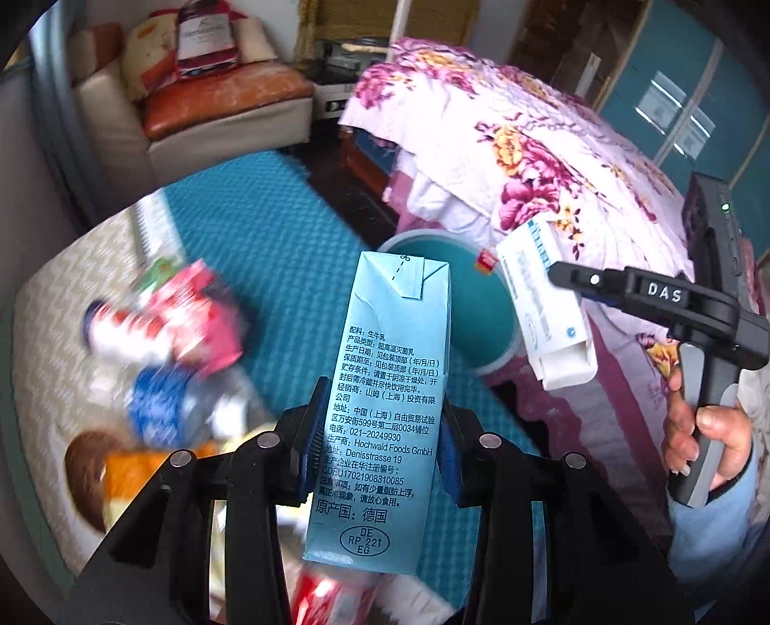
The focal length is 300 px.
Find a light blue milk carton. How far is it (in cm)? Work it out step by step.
Position in the image: (383, 417)
Opposite edges: (329, 403), (439, 421)
Size in the image = sqrt((439 - 329)**2 + (421 - 403)**2) = 111 px
Actual size ~ 3.8 cm
Depth = focal length * actual size / size in the image = 300 * 3.8 / 111 = 10.3 cm
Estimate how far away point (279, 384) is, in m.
0.240
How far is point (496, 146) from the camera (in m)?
0.442
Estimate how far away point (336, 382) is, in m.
0.099
